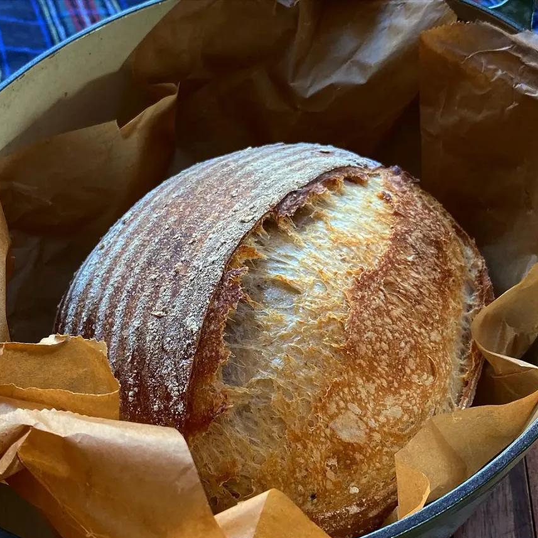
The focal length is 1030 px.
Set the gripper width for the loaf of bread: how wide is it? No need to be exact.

195 mm

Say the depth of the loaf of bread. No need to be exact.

Roughly 490 mm from the viewpoint.

